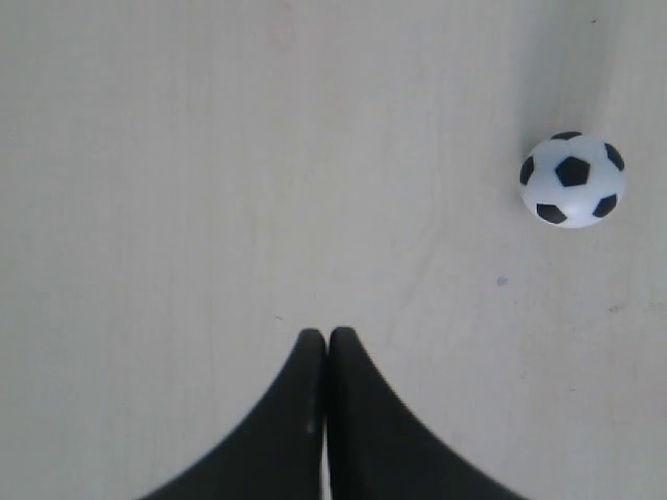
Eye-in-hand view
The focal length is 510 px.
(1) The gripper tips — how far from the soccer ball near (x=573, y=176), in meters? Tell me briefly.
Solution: 0.113 meters, roughly.
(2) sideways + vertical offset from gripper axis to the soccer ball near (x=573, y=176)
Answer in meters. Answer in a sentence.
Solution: It's 0.084 meters to the right and 0.027 meters up in the gripper's frame.
